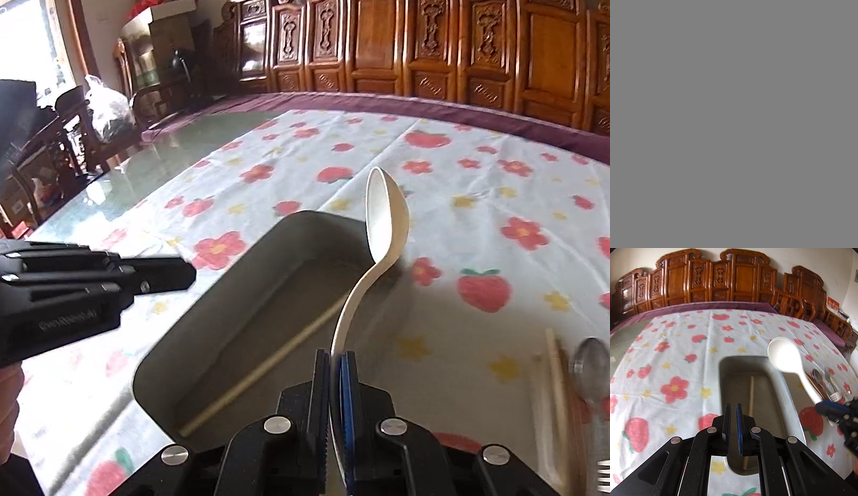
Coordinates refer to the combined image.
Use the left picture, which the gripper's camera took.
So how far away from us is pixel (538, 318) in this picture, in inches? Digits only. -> 8.5
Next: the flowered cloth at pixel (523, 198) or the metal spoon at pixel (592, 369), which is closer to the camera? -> metal spoon
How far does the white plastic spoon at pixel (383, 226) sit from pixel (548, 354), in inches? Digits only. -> 6.9
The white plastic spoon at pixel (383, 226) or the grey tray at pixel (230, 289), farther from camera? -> grey tray
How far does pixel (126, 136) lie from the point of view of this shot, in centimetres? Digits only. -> 158.9
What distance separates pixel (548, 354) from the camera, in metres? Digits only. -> 0.189
